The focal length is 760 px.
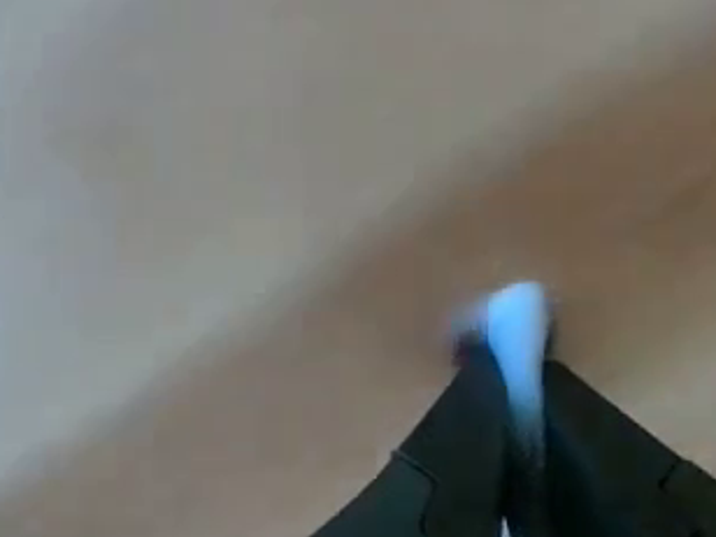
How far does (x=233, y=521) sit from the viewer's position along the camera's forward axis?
0.12 meters

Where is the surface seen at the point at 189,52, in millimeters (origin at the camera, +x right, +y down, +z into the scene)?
(-20, -26, 95)

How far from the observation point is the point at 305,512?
12.3 cm

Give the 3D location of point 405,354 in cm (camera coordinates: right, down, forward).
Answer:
(0.7, 1.3, 11.0)

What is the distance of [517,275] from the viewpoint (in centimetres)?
10.4

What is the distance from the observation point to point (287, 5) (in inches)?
3.64

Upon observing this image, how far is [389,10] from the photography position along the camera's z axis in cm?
9.2

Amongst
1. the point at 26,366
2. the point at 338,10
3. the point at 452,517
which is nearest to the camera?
the point at 452,517

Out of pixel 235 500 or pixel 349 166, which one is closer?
pixel 349 166

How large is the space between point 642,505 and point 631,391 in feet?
0.17

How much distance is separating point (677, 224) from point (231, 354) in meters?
0.07

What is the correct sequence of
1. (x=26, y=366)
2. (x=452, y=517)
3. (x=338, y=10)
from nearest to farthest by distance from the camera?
(x=452, y=517) < (x=338, y=10) < (x=26, y=366)

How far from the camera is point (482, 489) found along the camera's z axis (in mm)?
67

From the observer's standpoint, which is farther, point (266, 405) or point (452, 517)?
point (266, 405)

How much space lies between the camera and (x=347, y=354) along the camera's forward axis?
0.11 m

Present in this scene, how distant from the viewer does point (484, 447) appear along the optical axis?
76 millimetres

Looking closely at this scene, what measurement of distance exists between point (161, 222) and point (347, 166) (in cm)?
2.6

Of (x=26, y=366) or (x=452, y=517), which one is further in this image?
(x=26, y=366)

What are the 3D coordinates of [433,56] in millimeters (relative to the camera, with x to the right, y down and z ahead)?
(10, -26, 93)

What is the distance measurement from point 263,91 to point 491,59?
0.094ft

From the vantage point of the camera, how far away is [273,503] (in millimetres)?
122

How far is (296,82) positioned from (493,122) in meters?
0.03

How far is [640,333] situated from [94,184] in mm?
78
